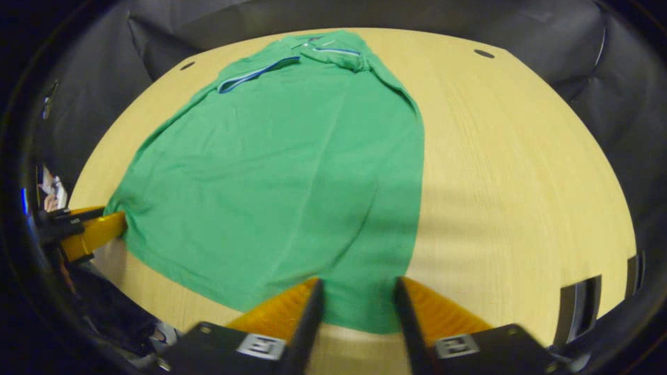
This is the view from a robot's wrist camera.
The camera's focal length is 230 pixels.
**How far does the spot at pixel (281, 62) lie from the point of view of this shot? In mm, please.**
320

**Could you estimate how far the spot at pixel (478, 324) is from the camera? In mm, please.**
70

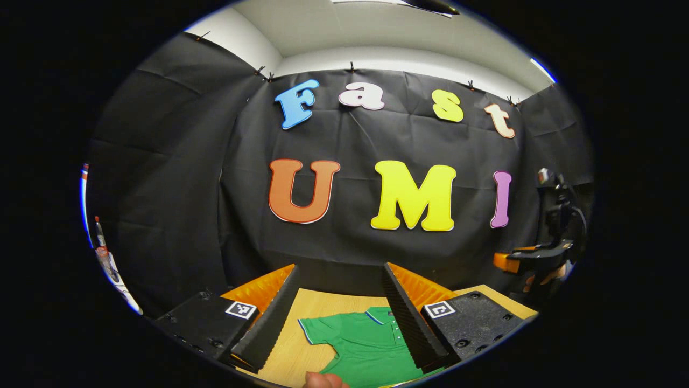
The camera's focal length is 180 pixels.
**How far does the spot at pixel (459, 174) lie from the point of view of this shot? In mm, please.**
597

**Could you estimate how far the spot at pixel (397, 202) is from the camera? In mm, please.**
609

